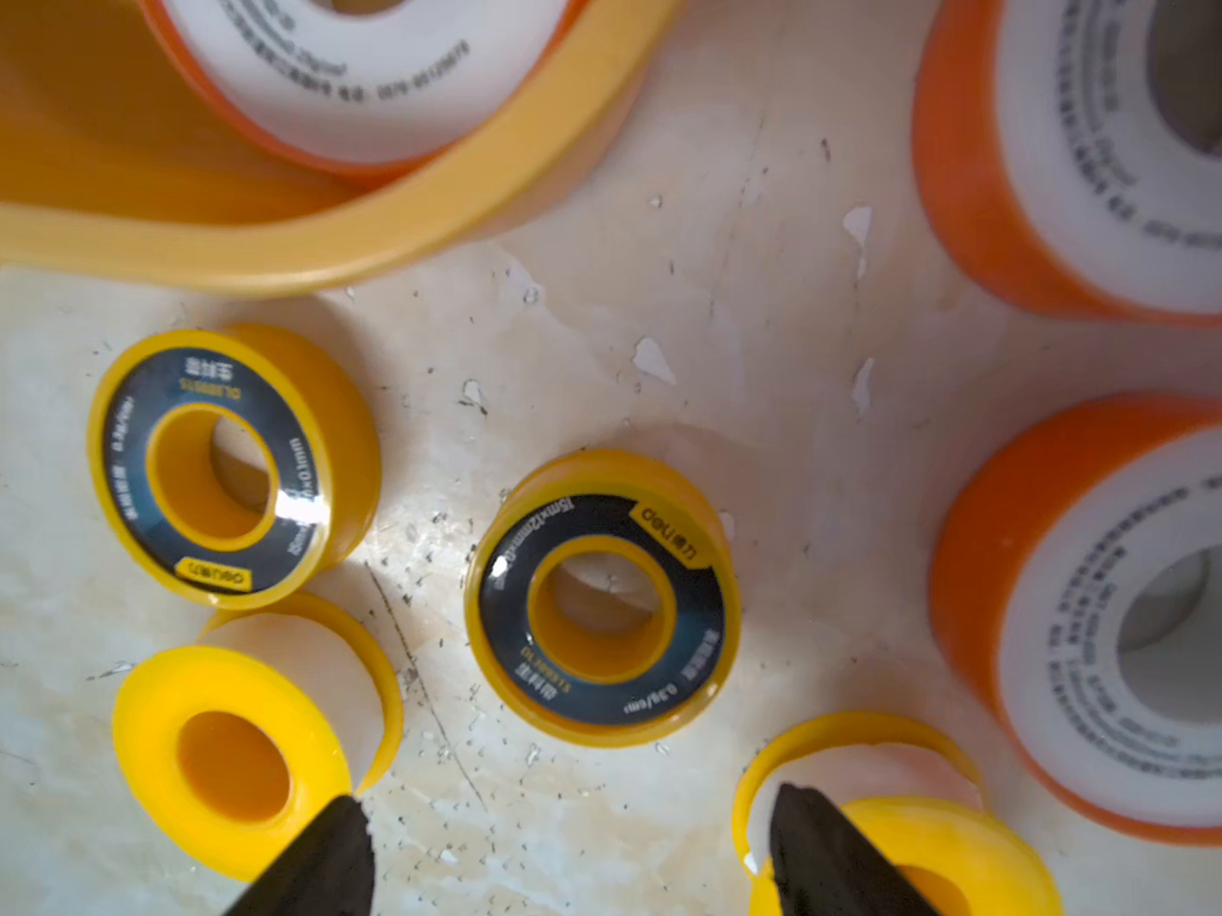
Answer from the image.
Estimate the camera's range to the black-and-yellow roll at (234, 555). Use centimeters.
It's 12.2 centimeters away.
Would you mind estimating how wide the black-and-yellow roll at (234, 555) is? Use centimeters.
That'd be about 5.8 centimeters.
